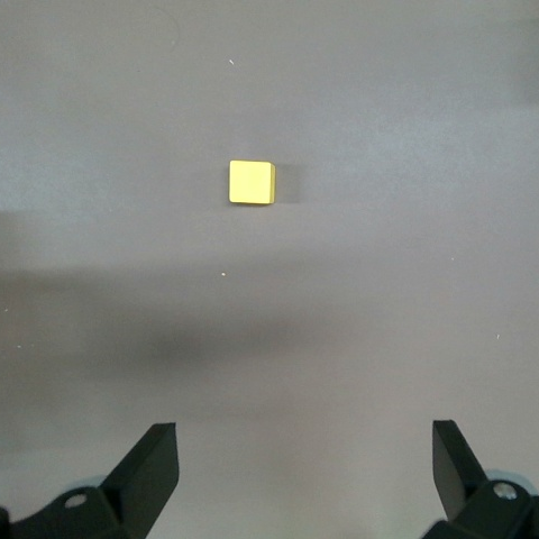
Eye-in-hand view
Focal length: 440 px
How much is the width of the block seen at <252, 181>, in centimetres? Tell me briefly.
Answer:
In reality, the block seen at <252, 181> is 5.6 cm wide.
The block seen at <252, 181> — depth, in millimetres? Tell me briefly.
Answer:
The depth of the block seen at <252, 181> is 522 mm.
